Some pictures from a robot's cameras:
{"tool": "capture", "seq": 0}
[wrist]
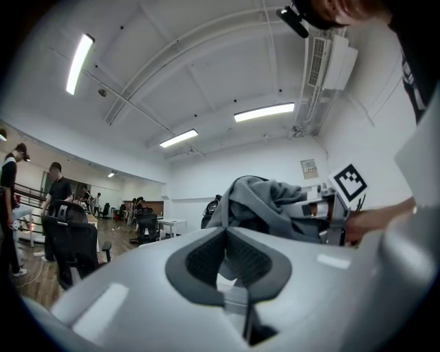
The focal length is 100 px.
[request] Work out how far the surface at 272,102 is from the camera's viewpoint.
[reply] Roughly 1.9 m.
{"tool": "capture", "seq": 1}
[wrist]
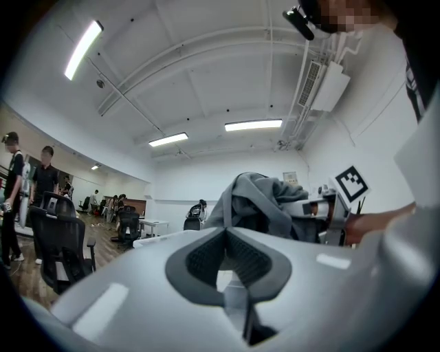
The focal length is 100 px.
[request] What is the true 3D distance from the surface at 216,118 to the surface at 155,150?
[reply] Best guess: 2.8 m.
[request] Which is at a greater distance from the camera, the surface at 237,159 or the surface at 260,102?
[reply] That would be the surface at 237,159.
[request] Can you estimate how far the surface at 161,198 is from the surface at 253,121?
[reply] Straight line: 3.8 m.
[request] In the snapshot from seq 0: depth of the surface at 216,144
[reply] Close to 3.1 m.
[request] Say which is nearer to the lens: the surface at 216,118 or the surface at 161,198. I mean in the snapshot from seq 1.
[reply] The surface at 216,118 is closest.
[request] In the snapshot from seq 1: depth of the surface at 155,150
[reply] Estimated at 3.6 m.
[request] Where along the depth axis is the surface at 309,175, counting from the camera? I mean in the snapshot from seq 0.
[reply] It's about 2.3 m away.
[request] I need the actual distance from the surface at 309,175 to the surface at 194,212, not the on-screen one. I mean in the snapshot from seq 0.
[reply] Close to 3.7 m.
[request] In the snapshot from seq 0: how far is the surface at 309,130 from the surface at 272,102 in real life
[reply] Around 1.6 m, point to point.
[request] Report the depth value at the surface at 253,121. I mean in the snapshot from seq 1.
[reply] I'd estimate 1.8 m.
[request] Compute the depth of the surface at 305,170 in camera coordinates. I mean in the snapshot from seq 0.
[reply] Around 2.4 m.
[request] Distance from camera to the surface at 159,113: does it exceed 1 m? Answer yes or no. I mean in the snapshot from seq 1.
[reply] yes
